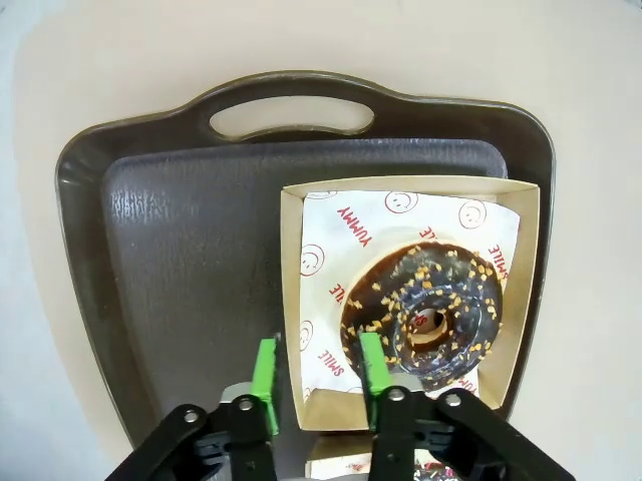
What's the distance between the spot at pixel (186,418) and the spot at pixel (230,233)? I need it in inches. Straight-line distance, the spot at pixel (186,418) to the spot at pixel (230,233): 5.1 in.
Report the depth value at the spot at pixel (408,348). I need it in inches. From the lens, the spot at pixel (408,348) is about 7.1 in away.
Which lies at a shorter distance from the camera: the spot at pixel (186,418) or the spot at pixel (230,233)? Measured from the camera, the closer of the spot at pixel (186,418) and the spot at pixel (230,233) is the spot at pixel (186,418).
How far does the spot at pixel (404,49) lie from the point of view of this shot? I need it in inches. The distance from the camera to the spot at pixel (404,49) comes out to 7.0 in.
